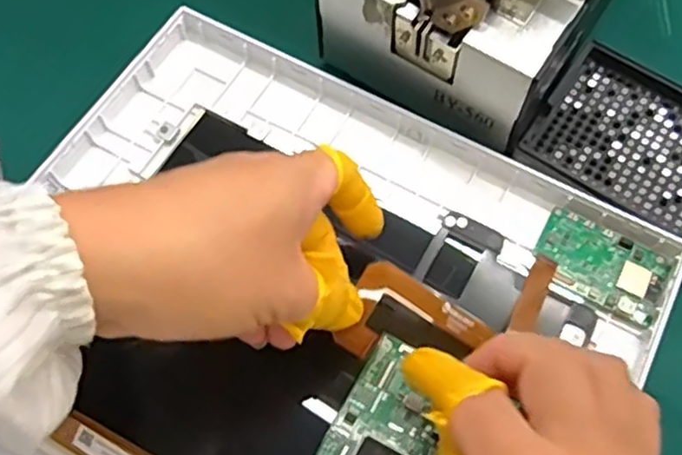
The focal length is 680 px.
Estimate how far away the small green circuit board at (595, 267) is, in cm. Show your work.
Endpoints: (541, 229), (662, 296)
Real span: about 6.9 cm
Span in the image = sqrt((662 - 541)^2 + (296 - 229)^2) = 138 px
Depth = focal length * real span / span in the image = 680 * 6.9 / 138 = 34.0 cm
